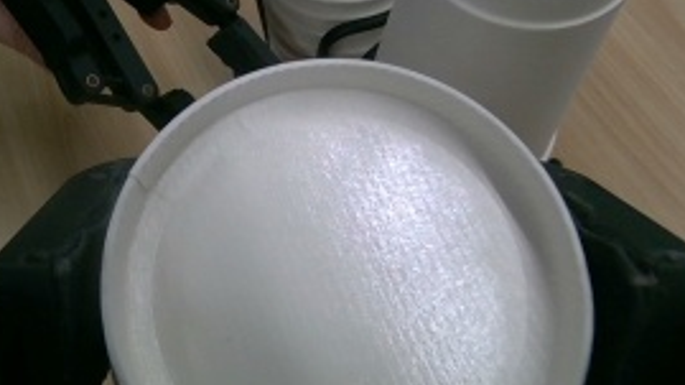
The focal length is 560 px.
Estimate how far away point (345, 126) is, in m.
0.081
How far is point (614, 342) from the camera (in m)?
0.071
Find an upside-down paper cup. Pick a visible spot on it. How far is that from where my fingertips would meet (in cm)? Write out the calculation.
Where the fingertips would meet: at (320, 197), depth ≈ 11.2 cm
Upside-down paper cup: at (347, 281), depth ≈ 7.4 cm
Forward = object depth - fingertip depth = 7.4 - 11.2 = -3.8 cm
Right of the fingertips ≈ 0.1 cm
Down from the fingertips ≈ 0.9 cm
Distance = sqrt(forward^2 + right^2 + down^2) = sqrt((-3.8)^2 + 0.1^2 + 0.9^2) = 3.9 cm
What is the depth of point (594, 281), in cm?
7.5
